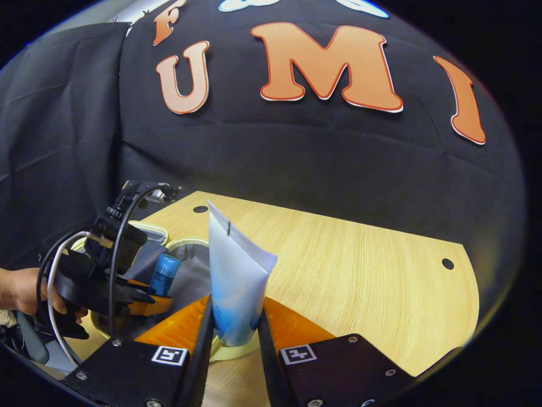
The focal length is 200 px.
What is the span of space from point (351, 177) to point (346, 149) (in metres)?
0.09

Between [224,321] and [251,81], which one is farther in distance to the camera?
[251,81]

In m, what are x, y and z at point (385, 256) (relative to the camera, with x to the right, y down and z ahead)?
(0.322, 0.153, 0.454)

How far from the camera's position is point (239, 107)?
0.52 metres

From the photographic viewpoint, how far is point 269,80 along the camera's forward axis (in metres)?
0.44

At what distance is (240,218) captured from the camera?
2.061 ft

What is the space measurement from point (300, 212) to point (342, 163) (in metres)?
0.24

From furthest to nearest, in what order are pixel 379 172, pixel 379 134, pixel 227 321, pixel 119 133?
pixel 119 133 > pixel 379 172 > pixel 379 134 > pixel 227 321

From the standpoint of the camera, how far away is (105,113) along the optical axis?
574 mm

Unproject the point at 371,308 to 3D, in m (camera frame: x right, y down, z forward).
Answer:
(0.218, 0.231, 0.308)

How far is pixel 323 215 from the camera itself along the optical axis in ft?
2.11

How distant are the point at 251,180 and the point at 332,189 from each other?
273 mm

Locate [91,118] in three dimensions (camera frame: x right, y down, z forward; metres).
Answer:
(-0.761, -0.460, 0.512)

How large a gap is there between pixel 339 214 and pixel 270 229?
238 mm

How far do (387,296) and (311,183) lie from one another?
41.4 cm

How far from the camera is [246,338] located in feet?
0.35

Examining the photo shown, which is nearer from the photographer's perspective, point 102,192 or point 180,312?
point 180,312

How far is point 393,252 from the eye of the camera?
0.46 m

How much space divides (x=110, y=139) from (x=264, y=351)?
1010 millimetres

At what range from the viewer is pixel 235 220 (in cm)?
61.9

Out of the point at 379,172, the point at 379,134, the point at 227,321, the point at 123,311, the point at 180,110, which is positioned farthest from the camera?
the point at 180,110

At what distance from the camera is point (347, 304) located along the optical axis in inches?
12.83
